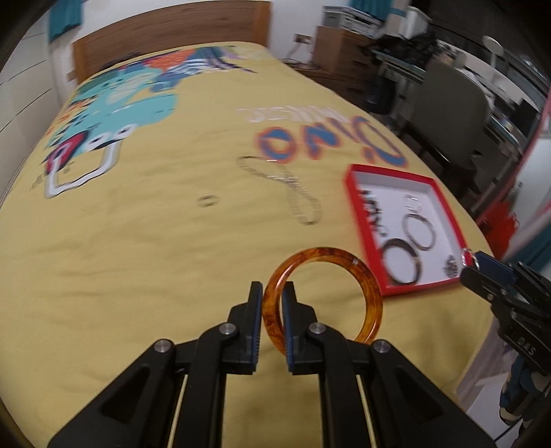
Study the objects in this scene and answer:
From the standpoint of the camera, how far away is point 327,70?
4.345 feet

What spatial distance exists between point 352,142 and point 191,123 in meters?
0.354

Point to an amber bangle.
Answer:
(362, 272)

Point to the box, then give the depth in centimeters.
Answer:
(358,206), 28.1 centimeters

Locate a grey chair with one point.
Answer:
(458, 103)

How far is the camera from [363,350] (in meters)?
0.069

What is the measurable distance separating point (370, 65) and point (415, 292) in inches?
74.87

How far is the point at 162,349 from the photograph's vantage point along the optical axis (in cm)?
6.4

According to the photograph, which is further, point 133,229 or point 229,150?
point 229,150

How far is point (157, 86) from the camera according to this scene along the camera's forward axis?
0.610 meters

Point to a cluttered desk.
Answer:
[395, 51]

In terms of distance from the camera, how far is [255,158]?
0.342 metres

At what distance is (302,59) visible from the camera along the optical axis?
1.432 metres

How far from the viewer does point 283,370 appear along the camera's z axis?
0.580 ft

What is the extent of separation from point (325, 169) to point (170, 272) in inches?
11.49

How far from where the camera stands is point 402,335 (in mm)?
197

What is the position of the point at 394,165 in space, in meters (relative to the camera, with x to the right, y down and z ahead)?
(0.263, -0.144, 0.387)

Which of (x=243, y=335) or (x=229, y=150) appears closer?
(x=243, y=335)

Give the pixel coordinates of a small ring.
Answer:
(208, 201)

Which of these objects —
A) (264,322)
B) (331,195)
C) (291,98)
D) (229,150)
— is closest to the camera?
(264,322)

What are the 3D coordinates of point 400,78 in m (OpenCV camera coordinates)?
(1.107, -1.336, 1.210)

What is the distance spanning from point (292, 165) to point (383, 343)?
318 mm

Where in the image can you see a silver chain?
(295, 192)
